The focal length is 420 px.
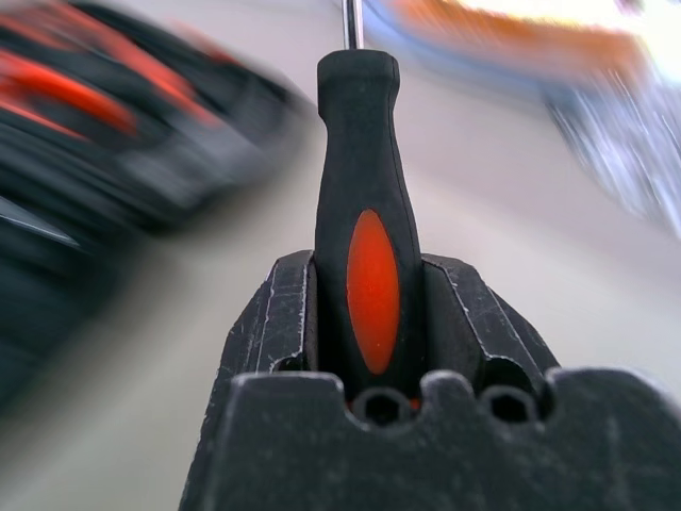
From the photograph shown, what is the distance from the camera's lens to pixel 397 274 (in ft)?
0.287

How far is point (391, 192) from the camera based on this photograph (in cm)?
9.5

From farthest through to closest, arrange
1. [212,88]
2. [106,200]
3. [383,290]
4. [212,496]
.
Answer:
1. [212,88]
2. [106,200]
3. [383,290]
4. [212,496]

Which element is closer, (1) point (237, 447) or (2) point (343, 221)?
(1) point (237, 447)

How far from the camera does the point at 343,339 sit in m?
0.083

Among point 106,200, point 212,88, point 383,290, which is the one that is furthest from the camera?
point 212,88

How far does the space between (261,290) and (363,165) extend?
0.038m

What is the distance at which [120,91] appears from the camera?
25.7 centimetres

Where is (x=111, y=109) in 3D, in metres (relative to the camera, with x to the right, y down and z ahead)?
(-0.131, -0.084, 0.242)

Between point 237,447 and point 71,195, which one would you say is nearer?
point 237,447

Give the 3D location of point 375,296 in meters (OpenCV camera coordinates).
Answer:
(0.008, 0.009, 0.085)

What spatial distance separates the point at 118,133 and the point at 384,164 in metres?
0.197

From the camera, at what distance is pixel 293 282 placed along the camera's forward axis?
0.080 m

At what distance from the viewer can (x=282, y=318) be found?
68 millimetres

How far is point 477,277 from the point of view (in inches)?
3.16

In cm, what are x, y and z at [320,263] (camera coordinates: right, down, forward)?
(-0.3, 0.2, 9.0)

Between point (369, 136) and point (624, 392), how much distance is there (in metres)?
0.070

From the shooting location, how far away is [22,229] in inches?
7.30

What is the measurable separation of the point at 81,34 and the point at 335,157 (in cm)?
28.8

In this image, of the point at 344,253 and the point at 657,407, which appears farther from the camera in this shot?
the point at 344,253

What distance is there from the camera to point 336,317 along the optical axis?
0.277ft

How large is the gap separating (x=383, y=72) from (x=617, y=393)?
0.082 metres
